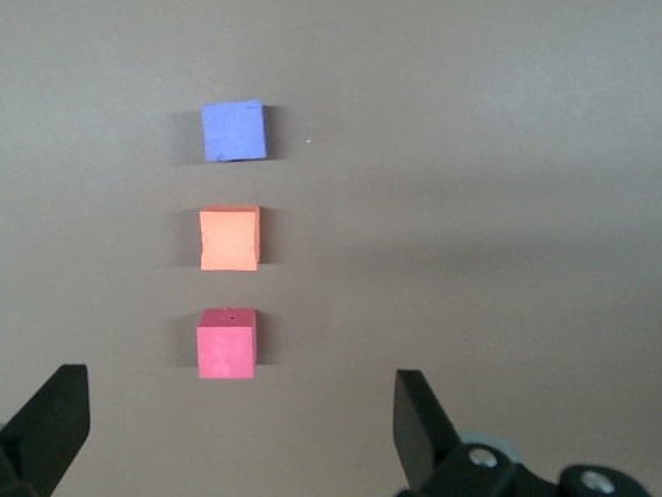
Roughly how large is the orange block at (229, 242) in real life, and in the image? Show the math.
Physical size ~ 6.6 cm
Opposite edges: (229, 206), (229, 269)
Size in the image = 269 - 206 = 63 px
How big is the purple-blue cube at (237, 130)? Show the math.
Physical size ~ 6.2 cm
Opposite edges: (203, 133), (263, 129)
Size in the image = sqrt((263 - 203)**2 + (133 - 129)**2) = 60 px
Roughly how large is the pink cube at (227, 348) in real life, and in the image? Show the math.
Physical size ~ 7.8 cm
Opposite edges: (227, 308), (227, 378)
Size in the image = 378 - 308 = 70 px
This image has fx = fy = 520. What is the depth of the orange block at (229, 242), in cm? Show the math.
Distance from the camera = focal length * physical size / size in the image = 520 * 6.6 / 63 = 54.5 cm
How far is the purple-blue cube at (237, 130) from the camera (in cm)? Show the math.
Distance from the camera = focal length * physical size / size in the image = 520 * 6.2 / 60 = 53.7 cm
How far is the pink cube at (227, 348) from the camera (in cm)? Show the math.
Distance from the camera = focal length * physical size / size in the image = 520 * 7.8 / 70 = 57.9 cm
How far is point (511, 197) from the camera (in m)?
0.594
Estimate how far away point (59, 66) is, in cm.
58.6
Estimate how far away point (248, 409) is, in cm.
63.0
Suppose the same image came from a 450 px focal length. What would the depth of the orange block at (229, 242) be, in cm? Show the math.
Distance from the camera = focal length * physical size / size in the image = 450 * 6.6 / 63 = 47.1 cm
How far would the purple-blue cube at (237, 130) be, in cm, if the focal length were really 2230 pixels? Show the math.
Distance from the camera = focal length * physical size / size in the image = 2230 * 6.2 / 60 = 230.4 cm
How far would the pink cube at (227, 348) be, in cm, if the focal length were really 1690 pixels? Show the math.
Distance from the camera = focal length * physical size / size in the image = 1690 * 7.8 / 70 = 188.3 cm
